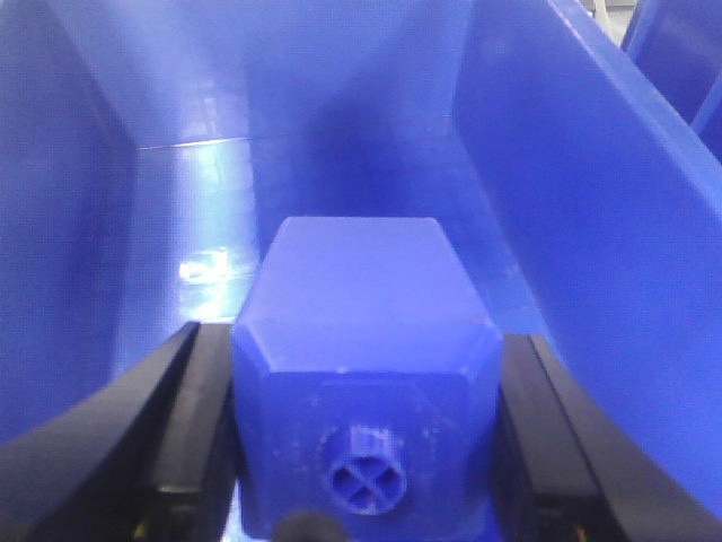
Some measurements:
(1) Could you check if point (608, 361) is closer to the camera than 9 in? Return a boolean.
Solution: False
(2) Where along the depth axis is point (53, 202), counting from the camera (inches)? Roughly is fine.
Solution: Roughly 14 in
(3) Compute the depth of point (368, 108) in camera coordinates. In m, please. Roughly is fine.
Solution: Roughly 0.50 m
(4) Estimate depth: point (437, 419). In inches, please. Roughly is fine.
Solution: Roughly 3 in
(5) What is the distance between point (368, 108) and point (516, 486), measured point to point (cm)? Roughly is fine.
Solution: Roughly 45 cm
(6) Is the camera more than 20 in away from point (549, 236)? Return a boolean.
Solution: False
